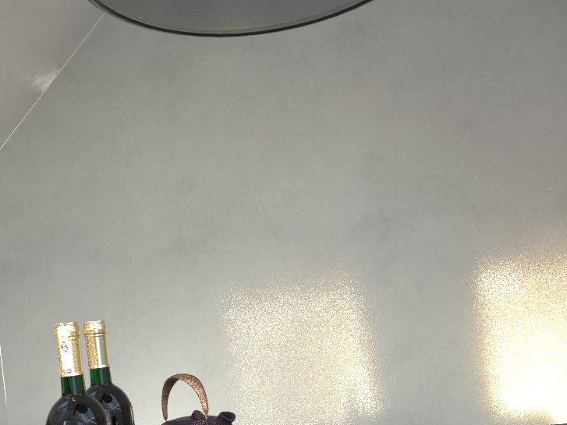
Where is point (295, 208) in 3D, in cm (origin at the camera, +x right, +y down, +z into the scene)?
(8, -2, 468)

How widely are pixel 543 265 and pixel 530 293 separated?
0.64ft

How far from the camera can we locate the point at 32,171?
16.1ft

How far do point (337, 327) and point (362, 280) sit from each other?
355 millimetres

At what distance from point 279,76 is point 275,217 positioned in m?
0.97

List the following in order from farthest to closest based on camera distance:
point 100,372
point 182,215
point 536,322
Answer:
point 182,215 > point 536,322 > point 100,372

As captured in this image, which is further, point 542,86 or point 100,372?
point 542,86

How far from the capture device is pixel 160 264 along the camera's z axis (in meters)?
4.72

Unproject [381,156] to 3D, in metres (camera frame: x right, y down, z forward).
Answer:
(0.65, -0.36, 4.66)

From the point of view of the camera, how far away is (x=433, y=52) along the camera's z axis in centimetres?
472

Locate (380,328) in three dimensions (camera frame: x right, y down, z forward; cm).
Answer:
(64, 77, 452)

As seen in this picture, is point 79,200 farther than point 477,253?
Yes

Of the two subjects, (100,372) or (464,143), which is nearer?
(100,372)

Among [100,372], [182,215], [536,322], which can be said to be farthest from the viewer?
[182,215]

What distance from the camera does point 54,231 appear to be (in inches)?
190

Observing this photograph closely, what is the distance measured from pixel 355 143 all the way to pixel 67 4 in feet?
6.84

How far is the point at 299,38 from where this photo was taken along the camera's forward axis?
190 inches

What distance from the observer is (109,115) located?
16.1ft

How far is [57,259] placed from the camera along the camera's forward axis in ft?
15.8

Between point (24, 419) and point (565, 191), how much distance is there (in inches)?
158

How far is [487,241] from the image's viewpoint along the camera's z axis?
4525 mm

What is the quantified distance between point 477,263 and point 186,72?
2353mm

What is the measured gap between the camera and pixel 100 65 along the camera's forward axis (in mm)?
4953
